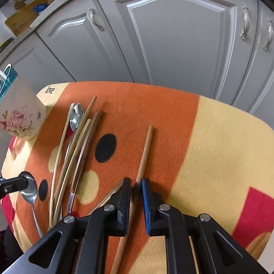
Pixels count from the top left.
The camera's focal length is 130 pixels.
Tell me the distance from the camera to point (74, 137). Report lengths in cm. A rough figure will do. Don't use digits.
sixteen centimetres
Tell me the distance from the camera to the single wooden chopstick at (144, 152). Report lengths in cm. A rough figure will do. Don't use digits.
thirteen centimetres
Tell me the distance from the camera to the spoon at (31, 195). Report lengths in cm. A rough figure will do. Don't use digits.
thirteen centimetres
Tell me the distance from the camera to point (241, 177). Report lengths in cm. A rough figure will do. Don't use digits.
ten centimetres
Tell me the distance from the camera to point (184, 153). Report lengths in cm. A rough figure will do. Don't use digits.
thirteen centimetres
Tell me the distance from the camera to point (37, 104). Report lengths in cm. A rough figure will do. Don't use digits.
twenty centimetres
